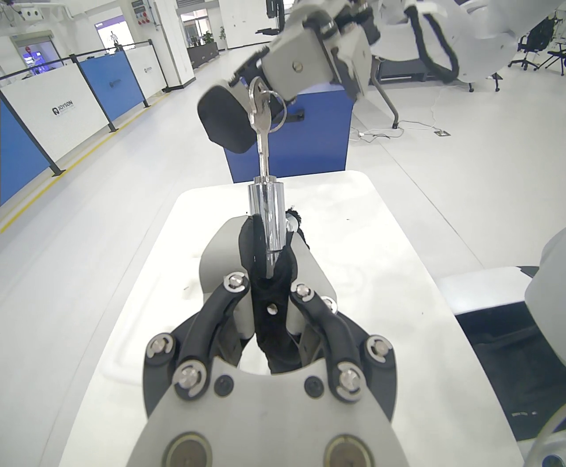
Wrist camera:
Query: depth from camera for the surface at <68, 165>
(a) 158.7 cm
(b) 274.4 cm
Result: b
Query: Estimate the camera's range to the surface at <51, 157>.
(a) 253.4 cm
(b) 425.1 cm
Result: a
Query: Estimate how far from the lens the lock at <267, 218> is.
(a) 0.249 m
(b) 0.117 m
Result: b
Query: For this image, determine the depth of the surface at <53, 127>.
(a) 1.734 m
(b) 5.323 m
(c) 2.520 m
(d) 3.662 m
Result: c
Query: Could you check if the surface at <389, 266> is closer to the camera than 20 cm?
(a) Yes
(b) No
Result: b
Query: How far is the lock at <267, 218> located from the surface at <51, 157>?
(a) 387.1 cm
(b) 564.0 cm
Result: a
